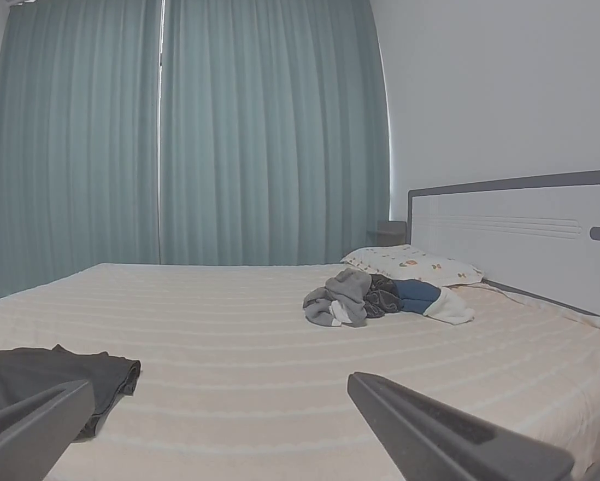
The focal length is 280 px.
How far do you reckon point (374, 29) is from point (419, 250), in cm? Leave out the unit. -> 175.4
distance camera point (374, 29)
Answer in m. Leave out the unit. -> 2.024
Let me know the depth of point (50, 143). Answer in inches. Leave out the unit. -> 61.1
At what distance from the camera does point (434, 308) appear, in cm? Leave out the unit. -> 83.8
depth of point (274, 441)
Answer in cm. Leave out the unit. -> 34.2
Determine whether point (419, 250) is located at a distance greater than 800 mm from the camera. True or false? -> true
